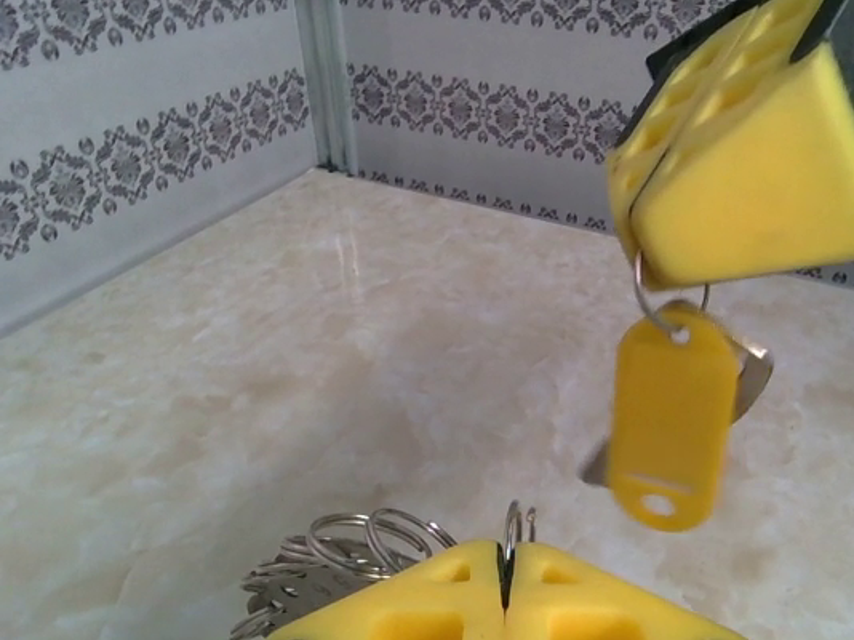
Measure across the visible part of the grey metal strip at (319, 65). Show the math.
True size ≈ 5.1 cm
Edges: (303, 68), (346, 62)
Size in the image = √((346 - 303)² + (68 - 62)²) = 43 px
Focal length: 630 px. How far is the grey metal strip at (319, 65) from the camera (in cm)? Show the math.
Distance = focal length · true size / size in the image = 630 · 5.1 / 43 = 74.7 cm
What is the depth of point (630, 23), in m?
0.61
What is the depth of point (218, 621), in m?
0.31
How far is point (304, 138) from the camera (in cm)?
78.8
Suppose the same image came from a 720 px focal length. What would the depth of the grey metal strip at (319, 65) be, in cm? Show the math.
Distance = focal length · true size / size in the image = 720 · 5.1 / 43 = 85.4 cm
